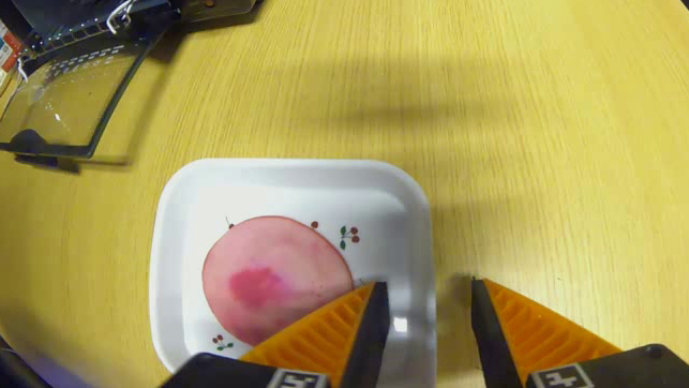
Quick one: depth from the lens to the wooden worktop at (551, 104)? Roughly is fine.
The camera is 7 inches from the wooden worktop at (551, 104).
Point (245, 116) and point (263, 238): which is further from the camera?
Point (245, 116) lies farther out.
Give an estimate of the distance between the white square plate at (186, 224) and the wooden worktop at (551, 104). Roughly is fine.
Approximately 10 inches.
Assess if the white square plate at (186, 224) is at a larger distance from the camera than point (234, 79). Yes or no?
no
